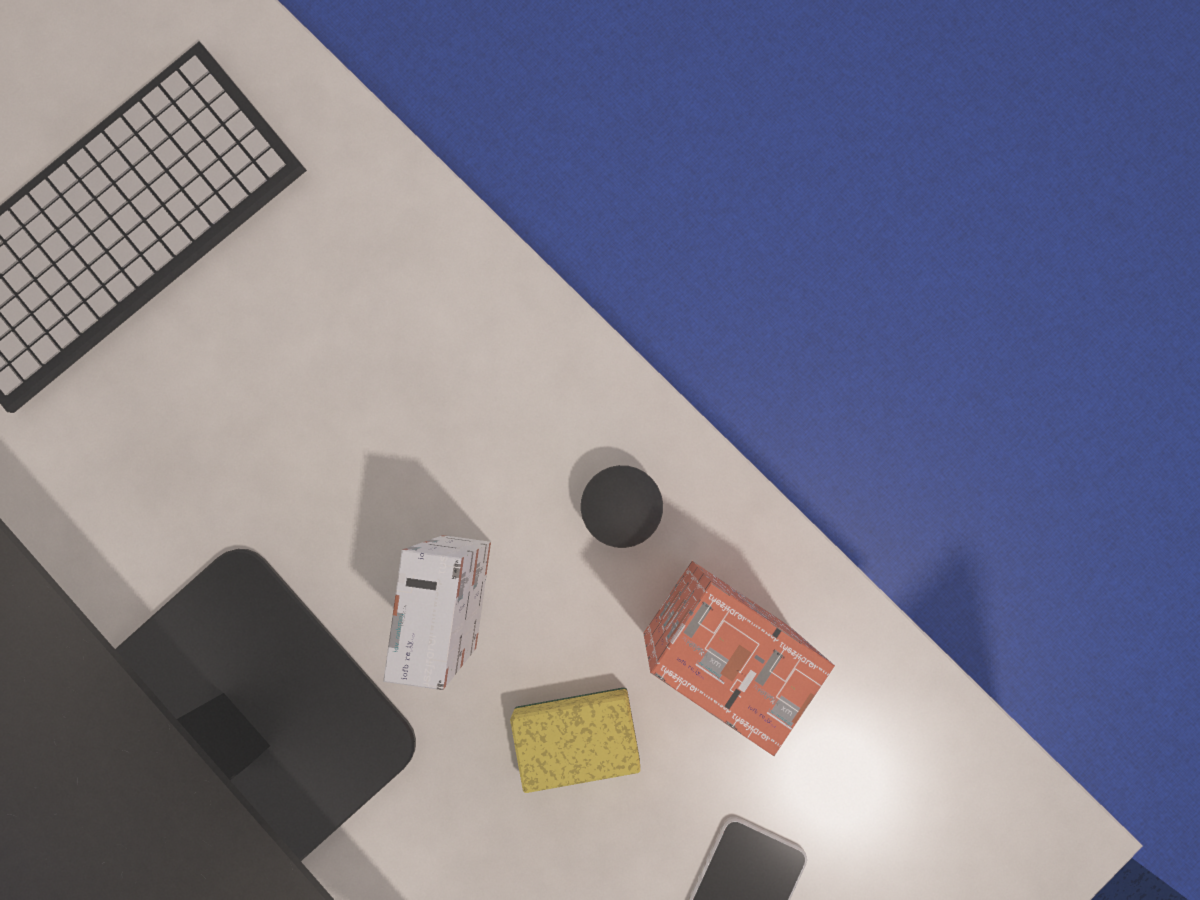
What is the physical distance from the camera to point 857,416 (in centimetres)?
152.4

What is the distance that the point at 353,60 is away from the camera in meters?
1.545

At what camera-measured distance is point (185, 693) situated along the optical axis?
0.841 m

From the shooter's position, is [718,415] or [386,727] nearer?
[386,727]

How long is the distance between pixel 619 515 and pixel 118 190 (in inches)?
18.43

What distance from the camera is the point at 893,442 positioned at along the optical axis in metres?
1.522

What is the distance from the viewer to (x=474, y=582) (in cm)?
77.4

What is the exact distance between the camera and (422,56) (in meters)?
1.544

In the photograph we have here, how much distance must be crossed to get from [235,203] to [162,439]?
0.194 metres

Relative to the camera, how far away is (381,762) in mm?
838

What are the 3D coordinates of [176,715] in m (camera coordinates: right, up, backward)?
(-0.329, -0.206, -0.841)

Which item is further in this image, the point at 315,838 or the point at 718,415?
the point at 718,415

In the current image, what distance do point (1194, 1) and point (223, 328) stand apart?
56.24 inches

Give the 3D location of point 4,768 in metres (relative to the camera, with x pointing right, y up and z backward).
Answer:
(-0.302, -0.161, -0.548)

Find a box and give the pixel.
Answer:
[436,610]

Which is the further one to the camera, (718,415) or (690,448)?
(718,415)

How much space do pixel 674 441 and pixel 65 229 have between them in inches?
19.81

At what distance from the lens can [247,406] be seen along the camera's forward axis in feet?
2.806
